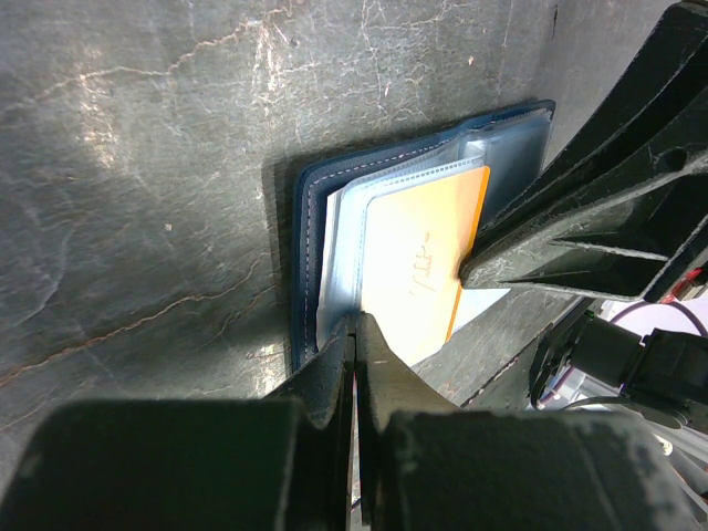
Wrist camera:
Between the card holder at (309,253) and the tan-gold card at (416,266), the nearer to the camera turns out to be the card holder.
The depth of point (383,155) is 12.8 centimeters.
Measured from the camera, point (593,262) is 18.4 centimeters away.
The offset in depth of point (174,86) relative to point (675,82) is -6.4 centimeters.
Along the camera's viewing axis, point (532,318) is 35.8 centimeters out.
